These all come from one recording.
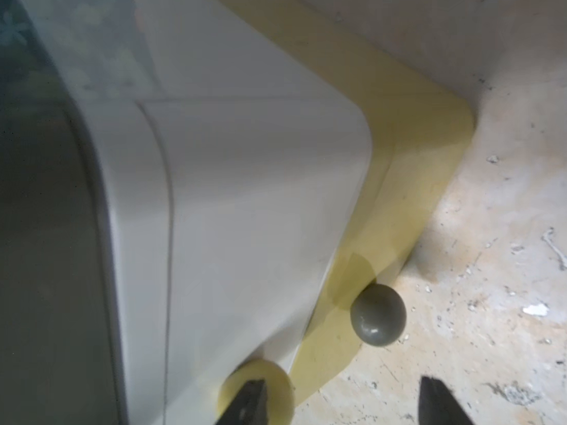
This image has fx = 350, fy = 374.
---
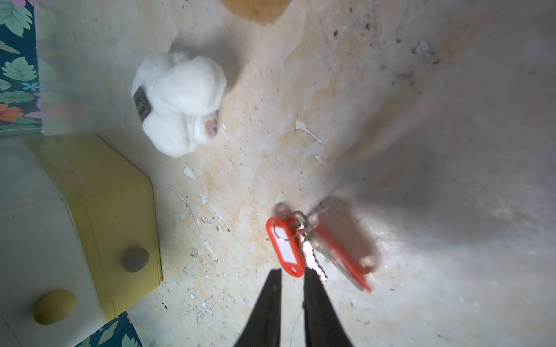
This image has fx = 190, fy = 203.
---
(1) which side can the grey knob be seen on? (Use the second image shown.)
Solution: Left.
